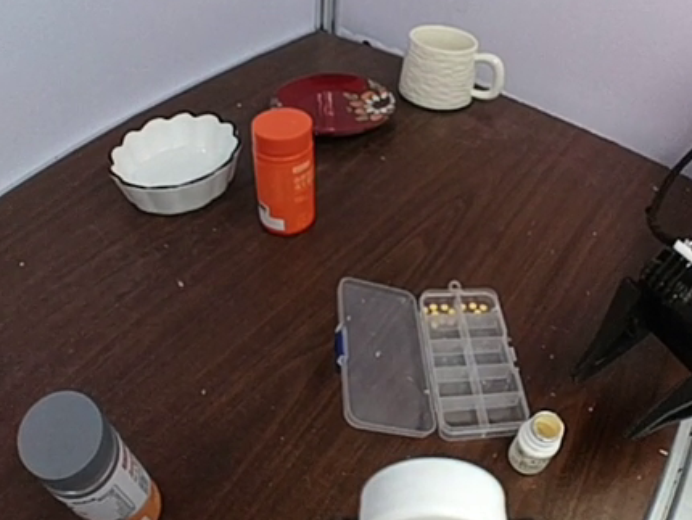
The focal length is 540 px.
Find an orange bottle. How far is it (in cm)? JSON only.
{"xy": [280, 132], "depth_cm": 42.4}
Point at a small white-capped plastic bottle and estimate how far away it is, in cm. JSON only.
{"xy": [535, 446], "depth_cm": 33.0}
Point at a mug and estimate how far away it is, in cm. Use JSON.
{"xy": [438, 70], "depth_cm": 64.7}
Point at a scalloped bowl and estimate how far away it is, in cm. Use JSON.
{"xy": [174, 165], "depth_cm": 53.3}
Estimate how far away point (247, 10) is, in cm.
73.5
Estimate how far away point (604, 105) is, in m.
0.735
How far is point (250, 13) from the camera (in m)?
0.745
